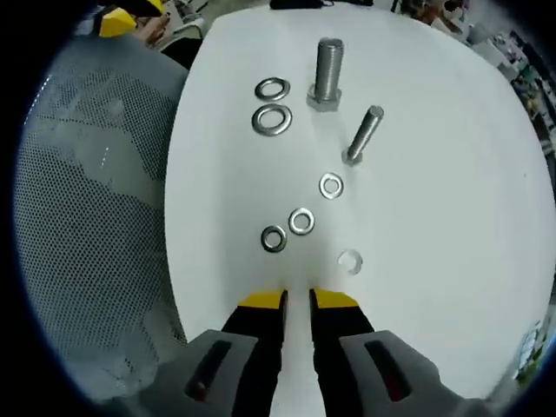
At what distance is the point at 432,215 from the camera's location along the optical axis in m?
0.131

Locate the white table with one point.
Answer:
(452, 174)

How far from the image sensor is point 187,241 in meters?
0.138

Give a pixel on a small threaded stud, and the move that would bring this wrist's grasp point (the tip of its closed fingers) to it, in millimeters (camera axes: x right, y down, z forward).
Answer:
(363, 135), offset (36, -103, -24)

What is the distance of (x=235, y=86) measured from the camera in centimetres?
16.3

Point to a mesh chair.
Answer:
(95,217)

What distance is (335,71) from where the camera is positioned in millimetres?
109

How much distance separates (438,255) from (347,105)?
16.7 cm

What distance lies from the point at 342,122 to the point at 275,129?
60mm

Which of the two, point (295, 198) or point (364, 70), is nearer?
point (295, 198)

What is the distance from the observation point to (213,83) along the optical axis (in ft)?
0.548

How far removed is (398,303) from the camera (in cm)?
12.0

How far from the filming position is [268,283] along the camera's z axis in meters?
0.130

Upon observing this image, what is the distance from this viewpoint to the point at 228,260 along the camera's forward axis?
0.440 feet

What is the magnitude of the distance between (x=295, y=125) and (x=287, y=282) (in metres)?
0.130

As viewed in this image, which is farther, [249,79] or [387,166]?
[249,79]

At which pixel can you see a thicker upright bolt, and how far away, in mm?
[327, 74], 112 mm

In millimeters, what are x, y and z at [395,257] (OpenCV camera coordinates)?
(86, 39, 128)

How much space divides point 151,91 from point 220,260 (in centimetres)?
24.7

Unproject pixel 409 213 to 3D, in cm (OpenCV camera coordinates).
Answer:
(10.2, 0.3, 13.3)

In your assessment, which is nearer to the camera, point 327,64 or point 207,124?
point 327,64
